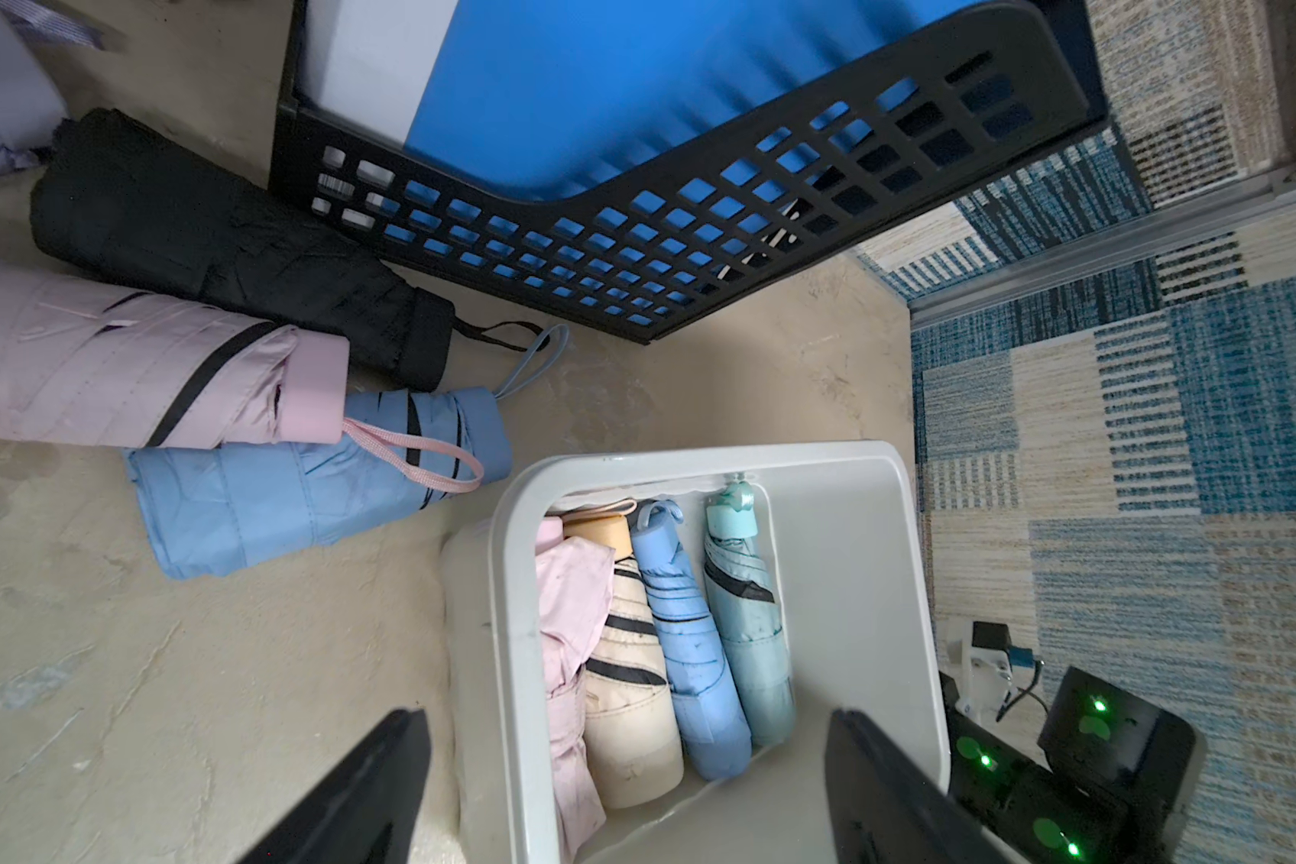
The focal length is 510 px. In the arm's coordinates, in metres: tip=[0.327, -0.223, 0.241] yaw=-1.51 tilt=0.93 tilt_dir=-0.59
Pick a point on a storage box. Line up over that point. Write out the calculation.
Storage box: pixel (724, 848)
Spot straight below the gripper: (360, 632)
Gap right in the image ≈ 0.173 m
Gap up in the image ≈ -0.111 m
Image right, in the arm's axes = (cos(yaw), sin(yaw)) = (cos(-1.51), sin(-1.51)) = (0.061, -0.998)
Image up, in the arm's axes = (-sin(yaw), cos(yaw)) = (0.998, 0.061)
Move = gap right · image right + gap up · image up = 0.173 · (0.061, -0.998) + (-0.111) · (0.998, 0.061) = (-0.100, -0.179) m
Goal = tip + move = (0.327, -0.223) + (-0.100, -0.179) = (0.227, -0.402) m
Length of the move = √((-0.100)² + (-0.179)²) = 0.205 m
Lined up before the move (within 0.02 m)? 0.205 ≥ 0.02, so no
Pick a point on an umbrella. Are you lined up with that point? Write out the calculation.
Umbrella: pixel (740, 584)
Spot straight below the gripper: (360, 632)
Gap right in the image ≈ 0.231 m
Gap up in the image ≈ 0.018 m
Image right, in the arm's axes = (cos(yaw), sin(yaw)) = (cos(-1.51), sin(-1.51)) = (0.061, -0.998)
Image up, in the arm's axes = (-sin(yaw), cos(yaw)) = (0.998, 0.061)
Move = gap right · image right + gap up · image up = 0.231 · (0.061, -0.998) + 0.018 · (0.998, 0.061) = (0.032, -0.229) m
Goal = tip + move = (0.327, -0.223) + (0.032, -0.229) = (0.359, -0.452) m
Length of the move = √(0.032² + (-0.229)²) = 0.231 m
Lined up (within 0.02 m)? 0.231 ≥ 0.02, so no
